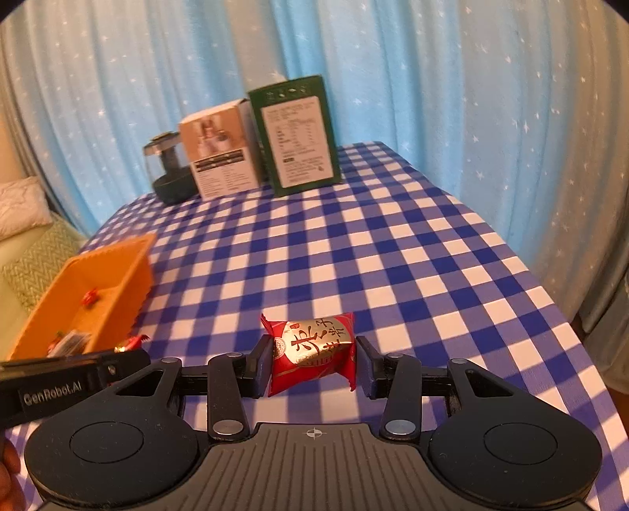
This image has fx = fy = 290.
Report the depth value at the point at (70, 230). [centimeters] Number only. 106.7
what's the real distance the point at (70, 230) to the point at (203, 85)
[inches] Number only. 39.7
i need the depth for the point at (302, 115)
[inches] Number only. 17.1
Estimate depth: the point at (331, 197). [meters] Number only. 0.475
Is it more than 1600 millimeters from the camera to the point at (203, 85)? no
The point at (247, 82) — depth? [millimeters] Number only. 616
